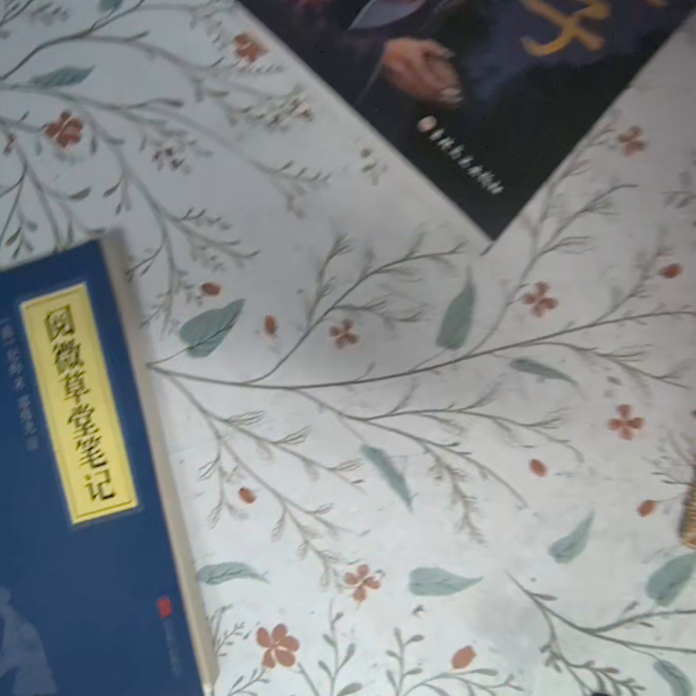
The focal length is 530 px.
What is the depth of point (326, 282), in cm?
23.5
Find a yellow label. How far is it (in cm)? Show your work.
Position in the image: (86, 435)
Edge pixels: (52, 293), (105, 515)
Apparent size = √((105 - 52)² + (515 - 293)²) = 228 px
True size ≈ 9.2 cm
Depth = focal length · true size / apparent size = 530 · 9.2 / 228 = 21.4 cm
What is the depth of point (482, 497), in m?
0.232
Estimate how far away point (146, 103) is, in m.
0.238
